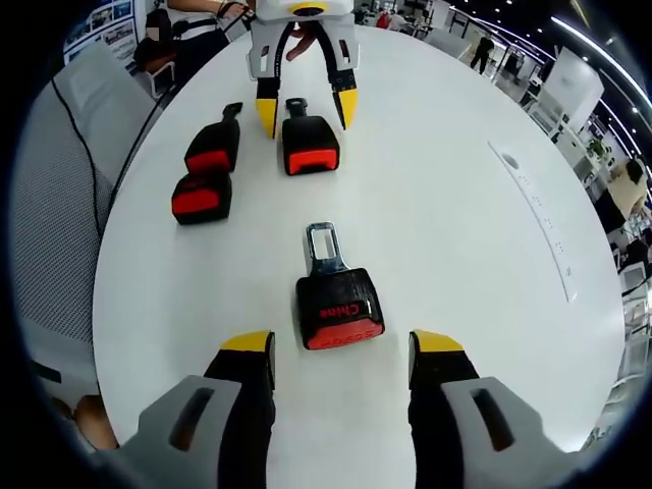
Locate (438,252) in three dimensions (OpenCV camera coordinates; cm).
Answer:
(9.5, 0.8, 18.0)

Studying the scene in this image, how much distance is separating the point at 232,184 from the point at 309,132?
0.089m

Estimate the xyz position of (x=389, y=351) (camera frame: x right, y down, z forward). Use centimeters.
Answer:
(4.0, 7.8, 13.9)

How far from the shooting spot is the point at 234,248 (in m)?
0.162

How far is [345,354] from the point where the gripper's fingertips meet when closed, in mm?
18

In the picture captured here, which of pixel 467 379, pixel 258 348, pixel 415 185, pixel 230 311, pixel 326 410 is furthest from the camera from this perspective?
pixel 415 185

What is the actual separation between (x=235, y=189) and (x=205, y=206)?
1.72 inches

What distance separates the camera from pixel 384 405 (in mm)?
119

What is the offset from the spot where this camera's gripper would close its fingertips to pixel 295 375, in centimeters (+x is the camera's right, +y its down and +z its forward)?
(-2.9, 2.7, 0.0)

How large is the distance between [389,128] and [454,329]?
254 millimetres

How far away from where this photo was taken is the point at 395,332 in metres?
0.146

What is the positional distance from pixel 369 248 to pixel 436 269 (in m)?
0.063

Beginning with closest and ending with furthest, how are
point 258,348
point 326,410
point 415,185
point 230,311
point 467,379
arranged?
point 467,379, point 258,348, point 326,410, point 230,311, point 415,185

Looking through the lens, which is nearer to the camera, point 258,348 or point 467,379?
point 467,379

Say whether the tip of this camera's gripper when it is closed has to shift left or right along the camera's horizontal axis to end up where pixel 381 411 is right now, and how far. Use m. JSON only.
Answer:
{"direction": "right", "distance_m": 0.030}

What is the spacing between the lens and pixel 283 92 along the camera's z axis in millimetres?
286

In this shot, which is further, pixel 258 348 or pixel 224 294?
pixel 224 294

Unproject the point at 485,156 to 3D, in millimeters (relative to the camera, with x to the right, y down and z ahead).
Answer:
(254, -146, 276)

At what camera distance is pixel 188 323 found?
0.426 feet

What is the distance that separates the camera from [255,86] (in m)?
0.297

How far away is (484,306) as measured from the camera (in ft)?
0.526

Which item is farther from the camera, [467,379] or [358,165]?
[358,165]

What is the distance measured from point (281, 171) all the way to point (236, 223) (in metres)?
0.070

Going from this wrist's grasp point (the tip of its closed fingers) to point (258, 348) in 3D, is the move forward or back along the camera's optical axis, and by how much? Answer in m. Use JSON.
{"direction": "back", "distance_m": 0.041}

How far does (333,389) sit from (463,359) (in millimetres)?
91

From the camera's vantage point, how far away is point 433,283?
0.166 meters

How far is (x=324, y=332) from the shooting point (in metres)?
0.118
